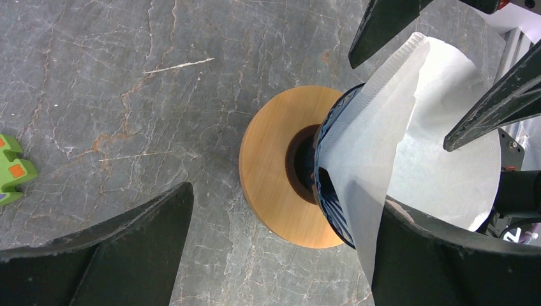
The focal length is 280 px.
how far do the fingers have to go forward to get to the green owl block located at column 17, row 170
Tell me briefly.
Still 3.9 cm.

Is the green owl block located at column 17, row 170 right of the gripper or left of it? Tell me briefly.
Going by the photo, left.

